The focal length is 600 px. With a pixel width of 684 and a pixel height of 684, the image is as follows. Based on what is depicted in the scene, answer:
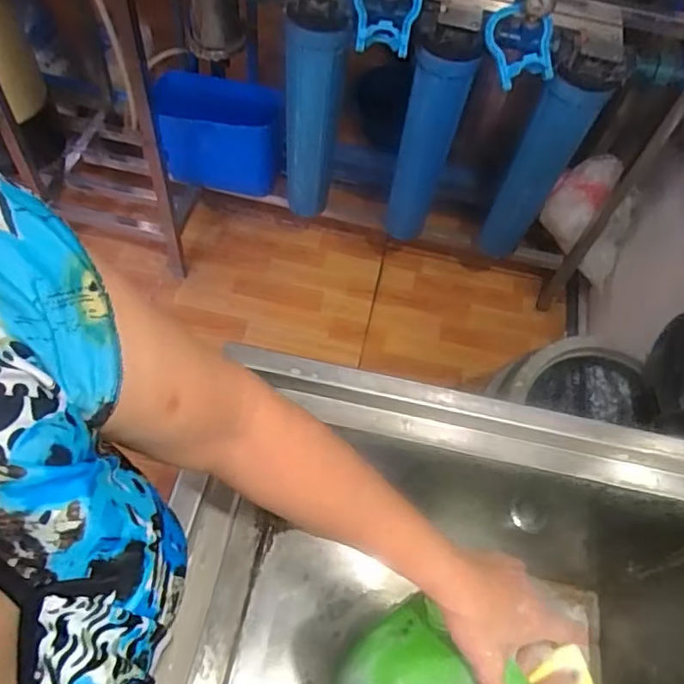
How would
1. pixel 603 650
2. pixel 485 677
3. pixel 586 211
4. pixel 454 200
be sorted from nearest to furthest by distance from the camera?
pixel 485 677, pixel 603 650, pixel 586 211, pixel 454 200

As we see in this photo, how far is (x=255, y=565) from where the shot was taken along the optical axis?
0.902 metres

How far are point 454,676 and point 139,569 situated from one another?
29.5 cm

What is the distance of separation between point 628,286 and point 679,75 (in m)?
0.668

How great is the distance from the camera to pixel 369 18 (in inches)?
41.97

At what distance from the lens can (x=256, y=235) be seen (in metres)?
1.910

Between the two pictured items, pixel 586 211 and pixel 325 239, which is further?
pixel 325 239

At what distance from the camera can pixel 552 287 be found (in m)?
1.778

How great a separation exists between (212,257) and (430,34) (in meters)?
0.975

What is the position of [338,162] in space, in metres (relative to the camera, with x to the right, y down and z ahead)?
(-0.009, -0.544, 1.818)

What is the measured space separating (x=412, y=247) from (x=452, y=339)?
15.04 inches

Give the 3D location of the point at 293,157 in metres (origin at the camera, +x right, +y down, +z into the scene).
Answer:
(-0.117, -0.445, 1.444)

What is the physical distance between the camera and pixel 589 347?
1005 millimetres

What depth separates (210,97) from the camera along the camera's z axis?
5.218ft

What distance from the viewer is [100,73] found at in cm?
187.9

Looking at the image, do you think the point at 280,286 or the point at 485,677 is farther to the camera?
the point at 280,286

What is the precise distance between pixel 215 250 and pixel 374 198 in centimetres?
52.8

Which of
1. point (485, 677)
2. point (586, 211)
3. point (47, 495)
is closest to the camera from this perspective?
point (47, 495)

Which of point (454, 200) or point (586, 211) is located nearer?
point (586, 211)

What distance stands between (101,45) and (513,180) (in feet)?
4.362

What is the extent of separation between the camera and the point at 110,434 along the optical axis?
313mm

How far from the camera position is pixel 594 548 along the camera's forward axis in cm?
78.6

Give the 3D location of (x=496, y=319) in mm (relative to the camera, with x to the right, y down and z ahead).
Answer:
(472, -70, 1831)
